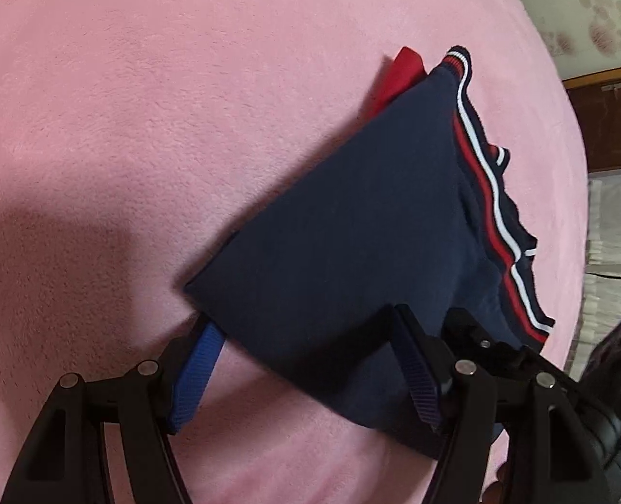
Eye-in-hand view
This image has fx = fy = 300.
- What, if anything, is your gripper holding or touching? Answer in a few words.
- A dark navy piece of clothing.
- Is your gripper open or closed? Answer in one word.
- Open
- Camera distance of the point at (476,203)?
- The point at (476,203) appears at a camera distance of 174 mm.
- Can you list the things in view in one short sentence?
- I can see a navy garment with red and white striped trim, a bit of red fabric, a pink fuzzy surface, and black gripper fingers with blue pads.
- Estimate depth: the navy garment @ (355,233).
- The z-distance from the camera to the navy garment @ (355,233) is 129 mm.
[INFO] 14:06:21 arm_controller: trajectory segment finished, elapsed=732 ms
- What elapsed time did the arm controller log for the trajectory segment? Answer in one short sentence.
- The logged elapsed time was 732 ms.
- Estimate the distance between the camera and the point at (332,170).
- From the viewpoint of this photo, the point at (332,170) is 125 mm away.
